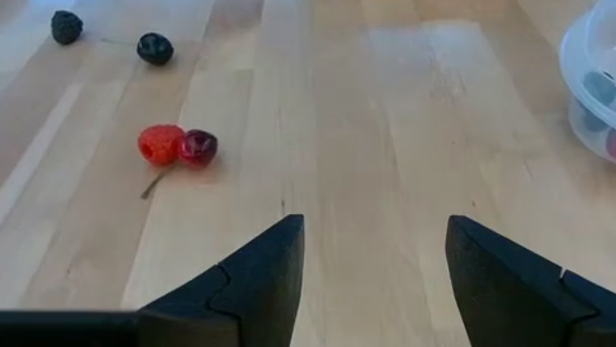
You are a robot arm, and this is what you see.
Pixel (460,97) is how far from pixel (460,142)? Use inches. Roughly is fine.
2
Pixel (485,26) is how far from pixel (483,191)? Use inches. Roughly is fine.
7
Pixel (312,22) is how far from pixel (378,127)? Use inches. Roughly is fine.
6
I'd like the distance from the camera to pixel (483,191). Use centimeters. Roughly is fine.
22
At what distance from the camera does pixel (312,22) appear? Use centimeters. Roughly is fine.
36
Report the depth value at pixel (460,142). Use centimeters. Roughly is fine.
25
